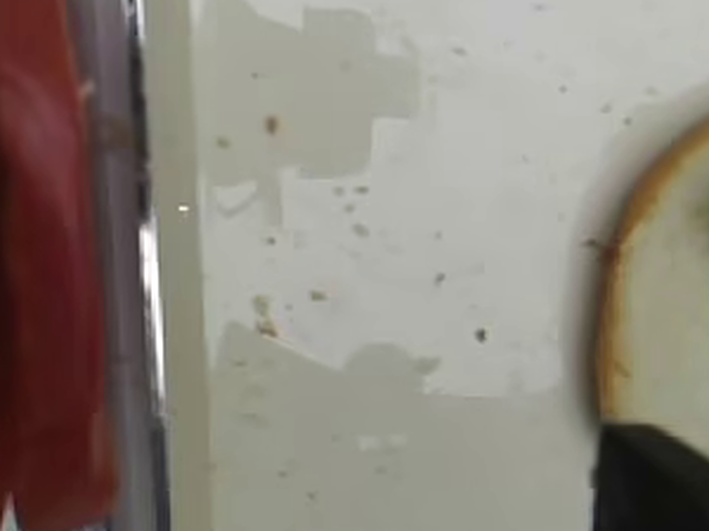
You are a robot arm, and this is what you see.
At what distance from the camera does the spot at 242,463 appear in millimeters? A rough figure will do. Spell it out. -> two hundred thirty millimetres
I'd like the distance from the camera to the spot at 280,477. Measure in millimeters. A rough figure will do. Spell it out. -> two hundred thirty-two millimetres
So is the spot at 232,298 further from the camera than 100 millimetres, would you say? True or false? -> true
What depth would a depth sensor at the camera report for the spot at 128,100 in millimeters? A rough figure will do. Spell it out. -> two hundred three millimetres
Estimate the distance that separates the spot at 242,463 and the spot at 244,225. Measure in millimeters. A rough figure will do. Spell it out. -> fifty millimetres
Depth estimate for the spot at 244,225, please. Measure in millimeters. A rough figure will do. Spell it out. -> two hundred fourteen millimetres
